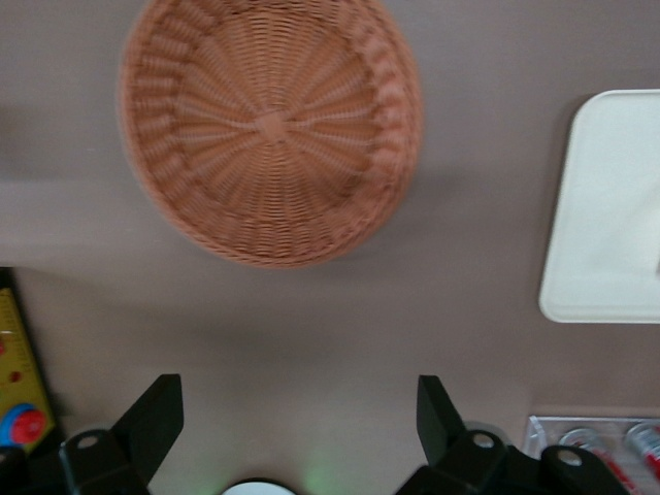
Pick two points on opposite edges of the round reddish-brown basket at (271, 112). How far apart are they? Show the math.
Real size ≈ 29.2 cm
Edges: (124, 133), (421, 133)
Size in pixels = 421 - 124 = 297 px
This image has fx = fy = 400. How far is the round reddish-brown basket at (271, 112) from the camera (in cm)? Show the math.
Depth = focal length · real size / size in pixels = 400 · 29.2 / 297 = 39.3 cm
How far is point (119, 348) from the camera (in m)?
0.553
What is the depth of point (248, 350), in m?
0.542
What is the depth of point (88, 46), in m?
0.417
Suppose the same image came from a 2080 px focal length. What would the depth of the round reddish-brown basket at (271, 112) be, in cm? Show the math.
Depth = focal length · real size / size in pixels = 2080 · 29.2 / 297 = 204.5 cm
